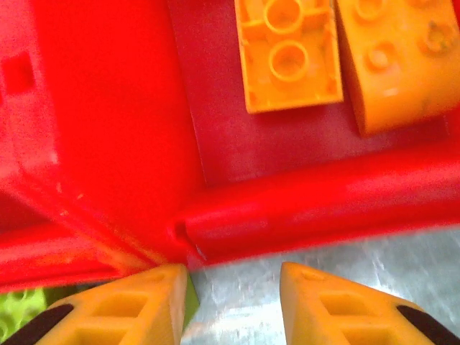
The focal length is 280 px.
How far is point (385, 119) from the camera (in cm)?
9.7
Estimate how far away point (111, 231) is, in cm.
6.7
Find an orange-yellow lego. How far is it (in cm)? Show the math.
Position in the image: (288, 36)
Endpoints: (241, 56), (337, 46)
Span in pixels = sqrt((337 - 241)**2 + (56 - 46)**2) = 97 px
Actual span ~ 3.1 cm
Distance from the camera = focal length * actual span / span in pixels = 280 * 3.1 / 97 = 8.9 cm
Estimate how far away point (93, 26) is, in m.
0.067
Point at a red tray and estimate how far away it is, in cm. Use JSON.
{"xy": [104, 78], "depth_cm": 6.7}
